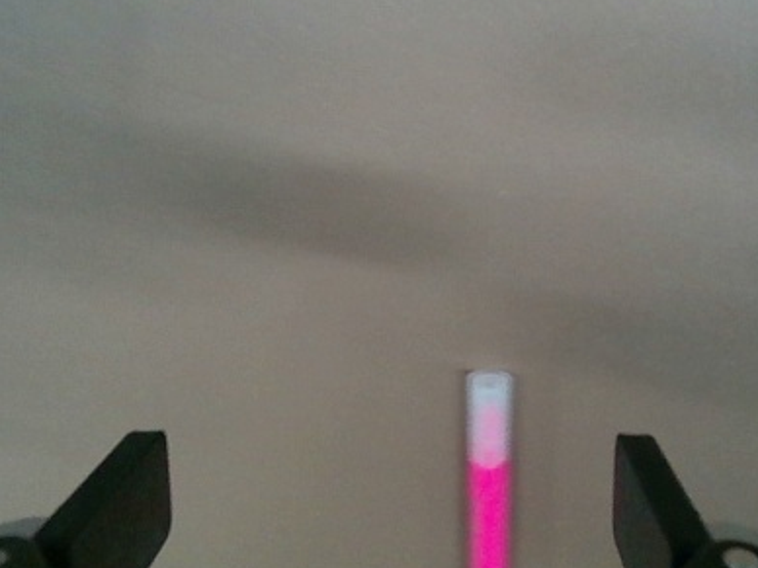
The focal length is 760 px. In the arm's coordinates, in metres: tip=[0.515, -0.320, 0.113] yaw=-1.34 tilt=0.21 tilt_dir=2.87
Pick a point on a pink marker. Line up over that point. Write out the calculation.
Pink marker: pixel (487, 387)
Spot straight below the gripper: (444, 277)
Error right in the picture ~ 0.016 m
Error up in the picture ~ -0.045 m
Picture right, in the arm's axes = (cos(yaw), sin(yaw)) = (cos(-1.34), sin(-1.34)) = (0.229, -0.973)
Picture up, in the arm's axes = (-sin(yaw), cos(yaw)) = (0.973, 0.229)
Move = error right * picture right + error up * picture up = 0.016 * (0.229, -0.973) + (-0.045) * (0.973, 0.229) = (-0.040, -0.026) m
Goal = tip + move = (0.515, -0.320) + (-0.040, -0.026) = (0.475, -0.346) m
Distance to move = sqrt((-0.040)**2 + (-0.026)**2) = 0.048 m
Lined up already (within 0.02 m)? 0.048 >= 0.02, so no
